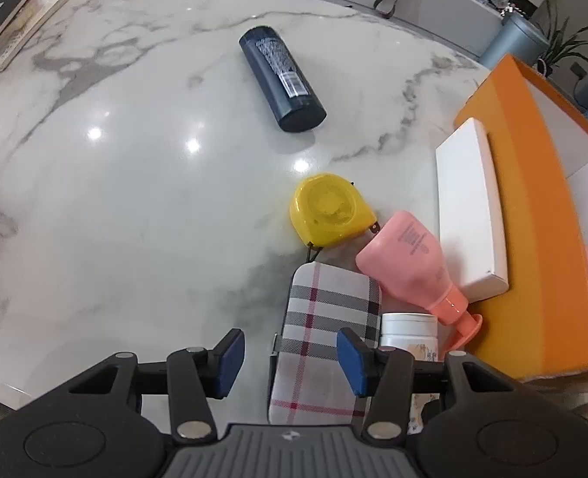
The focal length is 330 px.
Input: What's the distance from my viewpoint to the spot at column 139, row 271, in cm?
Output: 18.8 cm
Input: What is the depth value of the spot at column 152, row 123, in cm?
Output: 23.6 cm
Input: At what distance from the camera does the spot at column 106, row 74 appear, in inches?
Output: 9.9 in
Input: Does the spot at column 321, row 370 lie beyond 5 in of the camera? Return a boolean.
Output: true
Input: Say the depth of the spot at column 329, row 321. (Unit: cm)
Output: 17.9 cm
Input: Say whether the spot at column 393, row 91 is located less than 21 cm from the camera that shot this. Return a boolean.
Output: false
